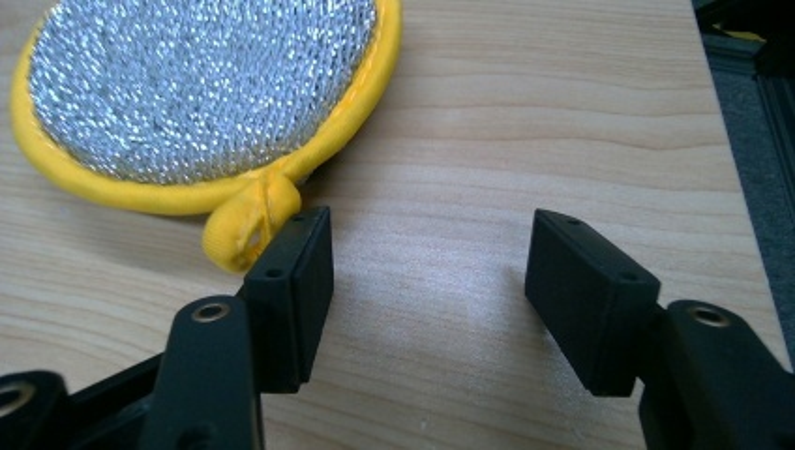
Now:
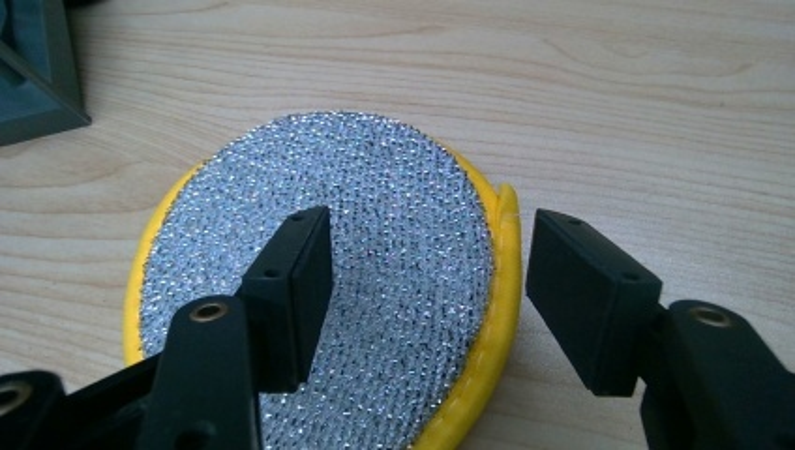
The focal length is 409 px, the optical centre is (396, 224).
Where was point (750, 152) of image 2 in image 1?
out of view
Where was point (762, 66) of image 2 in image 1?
out of view
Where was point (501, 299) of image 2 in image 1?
[384, 38]
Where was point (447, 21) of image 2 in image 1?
out of view
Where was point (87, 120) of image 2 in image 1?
out of view
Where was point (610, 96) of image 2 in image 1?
out of view
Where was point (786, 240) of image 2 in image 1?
[620, 38]
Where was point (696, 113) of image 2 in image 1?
out of view
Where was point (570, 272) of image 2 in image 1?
on the gripper
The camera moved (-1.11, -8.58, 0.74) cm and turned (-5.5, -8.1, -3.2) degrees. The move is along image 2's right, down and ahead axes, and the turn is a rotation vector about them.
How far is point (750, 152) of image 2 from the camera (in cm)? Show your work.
Match in image 1: out of view, so can't triangulate
Depth ≈ 14.0 cm
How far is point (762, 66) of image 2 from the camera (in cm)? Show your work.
Match in image 1: out of view, so can't triangulate
Depth ≈ 15.3 cm
